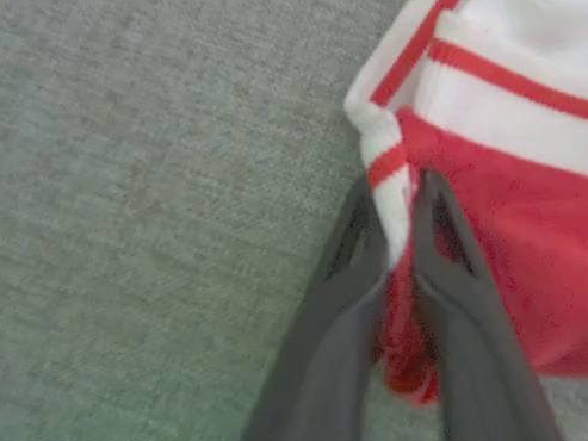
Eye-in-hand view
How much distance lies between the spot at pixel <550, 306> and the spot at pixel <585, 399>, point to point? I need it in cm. Around 1.8 cm, point to point.
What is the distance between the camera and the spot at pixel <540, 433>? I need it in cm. Roughly 6.1 cm from the viewpoint.
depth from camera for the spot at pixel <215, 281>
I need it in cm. That's 10.8 cm.
